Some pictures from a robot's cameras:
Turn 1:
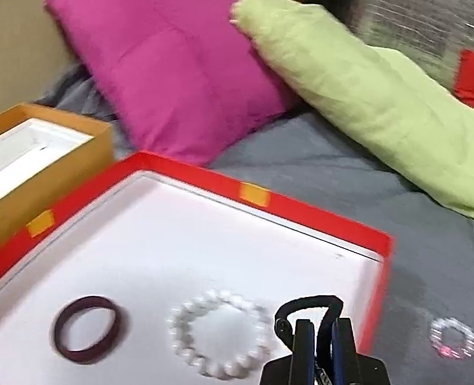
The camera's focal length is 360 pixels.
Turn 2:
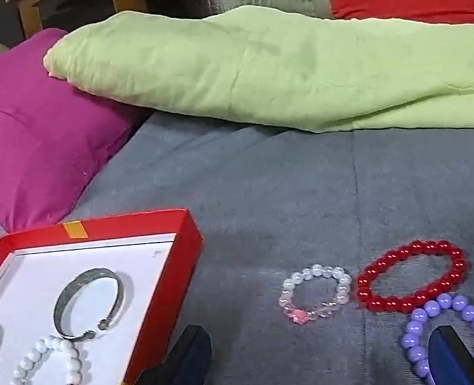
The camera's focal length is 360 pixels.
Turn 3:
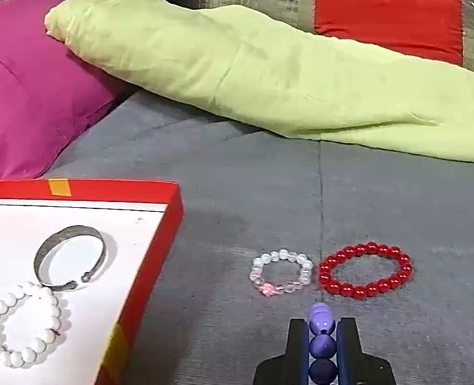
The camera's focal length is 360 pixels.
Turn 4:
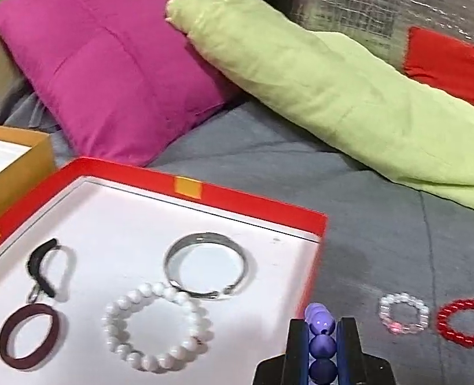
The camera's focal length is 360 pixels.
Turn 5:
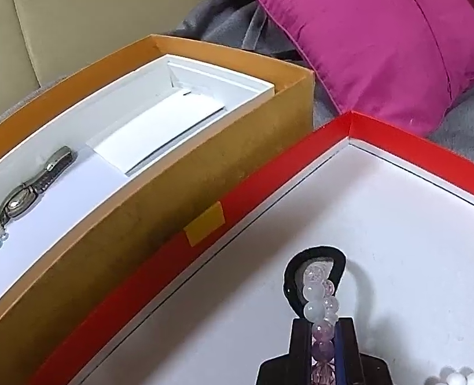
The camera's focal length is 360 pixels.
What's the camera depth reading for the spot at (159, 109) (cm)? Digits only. 30.7
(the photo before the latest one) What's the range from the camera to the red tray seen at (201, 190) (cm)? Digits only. 31.2
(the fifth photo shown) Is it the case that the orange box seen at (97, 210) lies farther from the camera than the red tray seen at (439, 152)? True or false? False
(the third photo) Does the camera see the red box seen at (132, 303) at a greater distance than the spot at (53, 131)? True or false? False
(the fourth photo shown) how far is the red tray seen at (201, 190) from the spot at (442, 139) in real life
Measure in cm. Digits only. 33.3
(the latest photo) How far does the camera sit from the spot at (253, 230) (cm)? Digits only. 20.3
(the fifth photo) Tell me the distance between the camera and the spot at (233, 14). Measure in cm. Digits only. 38.6
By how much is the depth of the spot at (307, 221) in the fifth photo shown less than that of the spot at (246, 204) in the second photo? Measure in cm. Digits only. 10.4
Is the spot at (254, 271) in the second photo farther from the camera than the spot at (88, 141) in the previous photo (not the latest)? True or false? False
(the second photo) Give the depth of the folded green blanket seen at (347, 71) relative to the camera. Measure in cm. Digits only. 37.6
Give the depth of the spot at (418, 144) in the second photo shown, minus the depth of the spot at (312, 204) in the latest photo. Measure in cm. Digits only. 11.3
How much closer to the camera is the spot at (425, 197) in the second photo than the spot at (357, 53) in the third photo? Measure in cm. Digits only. 28.2
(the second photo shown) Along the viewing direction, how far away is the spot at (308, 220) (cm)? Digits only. 26.9
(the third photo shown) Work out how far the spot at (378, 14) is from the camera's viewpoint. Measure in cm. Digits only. 79.7
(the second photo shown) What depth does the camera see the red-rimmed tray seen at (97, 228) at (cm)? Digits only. 28.5
